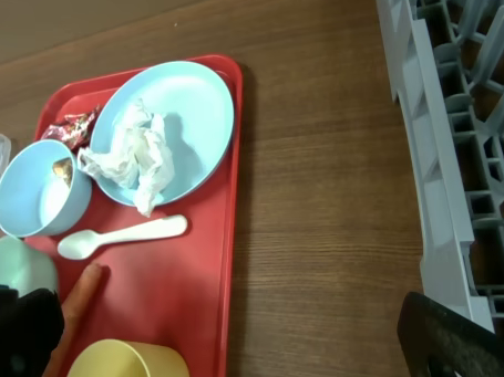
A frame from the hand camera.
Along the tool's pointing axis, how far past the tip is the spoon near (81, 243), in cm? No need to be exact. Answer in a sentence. To be level with the spoon near (81, 243), the gripper must still advance 26 centimeters.
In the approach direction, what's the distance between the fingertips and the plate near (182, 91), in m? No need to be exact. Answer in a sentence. Along where the gripper points, the separation between its tips and the plate near (182, 91) is 0.37 meters.
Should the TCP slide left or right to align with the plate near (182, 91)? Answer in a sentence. For alignment with the plate near (182, 91), the direction of travel is left.
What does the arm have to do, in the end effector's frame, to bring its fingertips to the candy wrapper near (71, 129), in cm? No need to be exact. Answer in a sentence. The fingertips will meet the candy wrapper near (71, 129) after a gripper-frame move of 21 centimeters left, 7 centimeters down and 38 centimeters forward.
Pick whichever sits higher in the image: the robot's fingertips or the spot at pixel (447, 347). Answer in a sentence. In the image, the robot's fingertips appear higher than the spot at pixel (447, 347).
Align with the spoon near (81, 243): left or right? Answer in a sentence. Aligning the TCP with the spoon near (81, 243) requires a shift to the left.
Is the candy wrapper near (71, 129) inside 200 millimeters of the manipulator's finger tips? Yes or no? no
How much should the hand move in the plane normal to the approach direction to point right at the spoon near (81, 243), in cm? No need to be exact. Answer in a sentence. To center the spoon near (81, 243) on the tool axis, the gripper moves 16 centimeters left and 16 centimeters down.
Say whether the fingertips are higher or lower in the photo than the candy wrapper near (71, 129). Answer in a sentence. The fingertips are lower in the photo.
